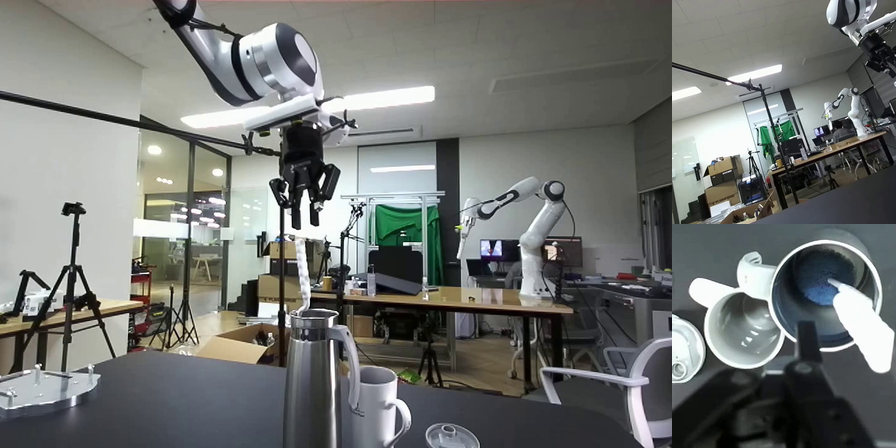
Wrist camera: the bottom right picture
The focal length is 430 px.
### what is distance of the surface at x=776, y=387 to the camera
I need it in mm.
~124 mm

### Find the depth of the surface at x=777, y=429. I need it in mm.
~123 mm

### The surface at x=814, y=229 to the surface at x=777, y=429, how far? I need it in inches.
~17.3 in

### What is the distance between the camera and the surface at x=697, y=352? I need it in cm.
~58.0 cm

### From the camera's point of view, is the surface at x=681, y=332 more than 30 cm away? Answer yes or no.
yes

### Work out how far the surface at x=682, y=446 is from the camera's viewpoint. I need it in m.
~0.094 m

